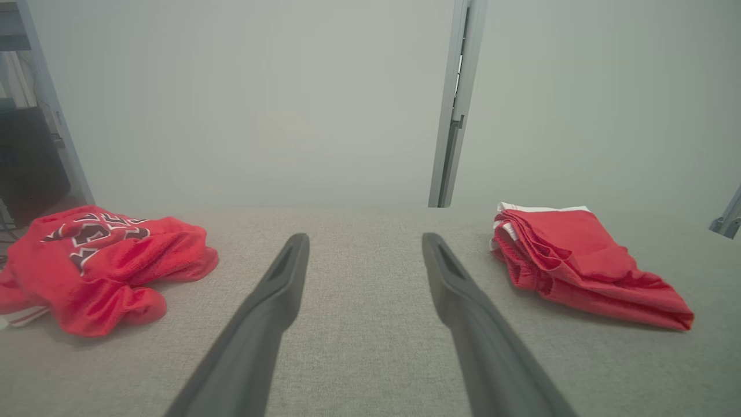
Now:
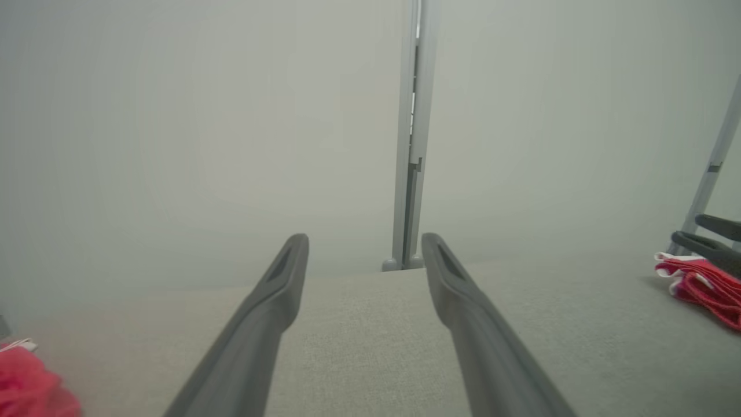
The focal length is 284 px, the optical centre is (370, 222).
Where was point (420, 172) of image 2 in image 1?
[461, 128]
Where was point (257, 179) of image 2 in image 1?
[318, 127]
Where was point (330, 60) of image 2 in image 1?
[388, 21]
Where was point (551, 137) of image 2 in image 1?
[594, 101]
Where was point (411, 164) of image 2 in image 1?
[453, 121]
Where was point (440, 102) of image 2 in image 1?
[486, 62]
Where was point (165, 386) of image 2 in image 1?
[269, 246]
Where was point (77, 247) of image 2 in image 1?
[175, 175]
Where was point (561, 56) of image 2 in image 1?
[611, 20]
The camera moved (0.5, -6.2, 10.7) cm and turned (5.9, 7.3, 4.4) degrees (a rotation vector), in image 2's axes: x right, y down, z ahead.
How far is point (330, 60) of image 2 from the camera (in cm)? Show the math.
In image 1: (388, 21)
Lens distortion: small
Corrected for the turn = (388, 21) rotated by (-5.9, -7.3, -4.4) degrees = (338, 62)
Disparity in x = 338 - 330 = 8 px, too small to triangulate
Depth ≈ 55.6 cm
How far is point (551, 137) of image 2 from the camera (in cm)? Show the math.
In image 1: (594, 101)
Lens distortion: too large to triangulate
Depth ≈ 70.6 cm
